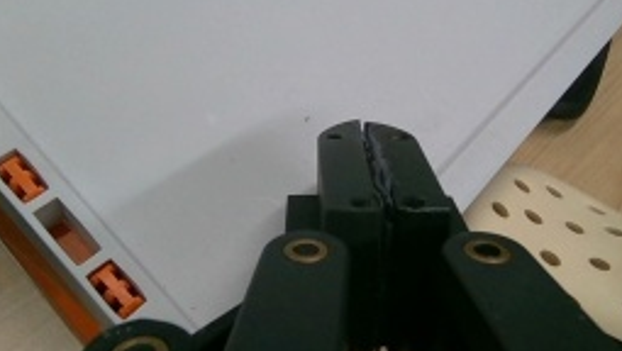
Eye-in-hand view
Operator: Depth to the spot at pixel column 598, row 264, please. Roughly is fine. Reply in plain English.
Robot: The camera is 10 inches from the spot at pixel column 598, row 264.
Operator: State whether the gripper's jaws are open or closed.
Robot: The gripper's jaws are closed.
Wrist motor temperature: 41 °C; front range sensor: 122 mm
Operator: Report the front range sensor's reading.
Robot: The front range sensor reads 122 mm.
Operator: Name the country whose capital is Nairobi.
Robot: Kenya
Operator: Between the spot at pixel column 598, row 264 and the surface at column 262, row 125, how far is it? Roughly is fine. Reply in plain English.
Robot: That's roughly 8 inches.
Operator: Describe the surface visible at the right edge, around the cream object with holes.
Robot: It is a light brown surface that looks like wood.
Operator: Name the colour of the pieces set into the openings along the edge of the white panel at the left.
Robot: Orange
